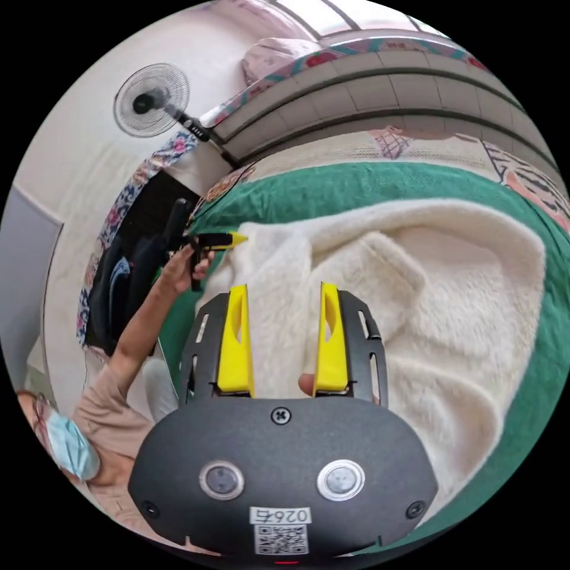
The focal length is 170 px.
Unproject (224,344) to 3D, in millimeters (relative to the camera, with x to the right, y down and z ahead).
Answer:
(-30, 26, 74)

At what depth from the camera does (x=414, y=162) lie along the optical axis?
0.237 metres

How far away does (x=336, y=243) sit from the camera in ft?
0.840

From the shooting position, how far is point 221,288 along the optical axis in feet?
1.342

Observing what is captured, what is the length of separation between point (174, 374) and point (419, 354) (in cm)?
69.5

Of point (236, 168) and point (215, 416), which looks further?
point (236, 168)

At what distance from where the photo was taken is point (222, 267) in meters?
0.441

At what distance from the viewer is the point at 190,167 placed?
3.318 feet

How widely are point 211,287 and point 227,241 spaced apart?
5.92 inches

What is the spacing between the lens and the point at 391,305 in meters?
0.180

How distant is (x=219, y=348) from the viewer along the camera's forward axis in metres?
0.072

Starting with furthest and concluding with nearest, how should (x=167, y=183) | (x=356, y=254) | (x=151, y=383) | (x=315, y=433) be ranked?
(x=167, y=183) > (x=151, y=383) > (x=356, y=254) > (x=315, y=433)

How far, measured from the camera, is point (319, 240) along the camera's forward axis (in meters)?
0.268

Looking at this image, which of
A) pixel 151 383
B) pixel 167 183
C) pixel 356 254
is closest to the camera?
pixel 356 254

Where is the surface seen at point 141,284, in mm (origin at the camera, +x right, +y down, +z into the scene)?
(-684, -18, 601)

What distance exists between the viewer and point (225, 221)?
2.067 ft

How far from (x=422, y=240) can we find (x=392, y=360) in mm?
161

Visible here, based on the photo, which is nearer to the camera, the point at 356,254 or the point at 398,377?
the point at 398,377

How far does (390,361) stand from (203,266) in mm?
363

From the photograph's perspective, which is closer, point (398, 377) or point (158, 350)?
point (398, 377)

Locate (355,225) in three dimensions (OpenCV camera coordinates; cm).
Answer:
(10.2, -9.5, 22.8)

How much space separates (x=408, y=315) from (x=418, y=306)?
0.057ft
